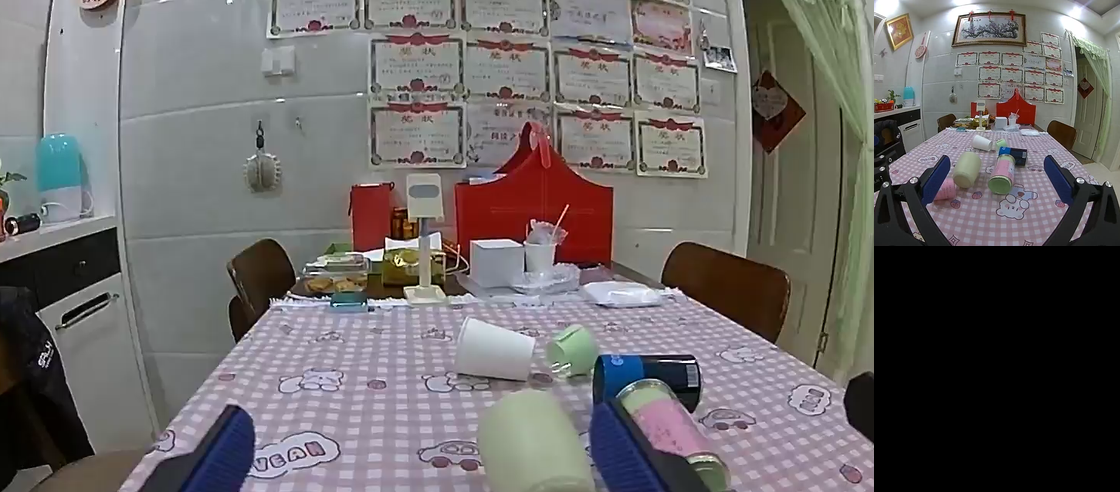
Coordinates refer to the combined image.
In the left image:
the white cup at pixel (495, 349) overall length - 90 mm
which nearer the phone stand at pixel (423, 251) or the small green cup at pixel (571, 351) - the small green cup
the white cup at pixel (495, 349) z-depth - 546 mm
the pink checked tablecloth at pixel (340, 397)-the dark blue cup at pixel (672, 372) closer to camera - the dark blue cup
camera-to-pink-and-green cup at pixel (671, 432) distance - 308 mm
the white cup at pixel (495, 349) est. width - 62 mm
